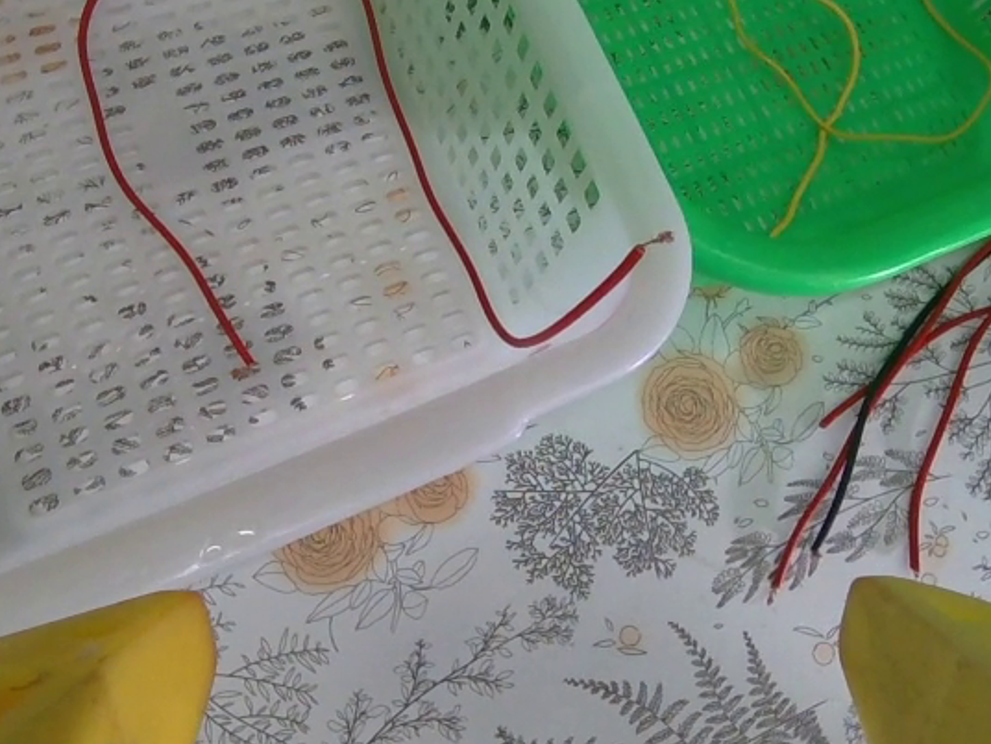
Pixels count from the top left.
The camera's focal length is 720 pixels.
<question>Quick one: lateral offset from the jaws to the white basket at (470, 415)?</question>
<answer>1.2 centimeters to the left.</answer>
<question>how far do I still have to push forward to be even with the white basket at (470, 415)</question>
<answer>7.7 centimeters.</answer>
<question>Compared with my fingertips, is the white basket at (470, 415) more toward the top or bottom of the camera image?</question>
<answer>Top.</answer>
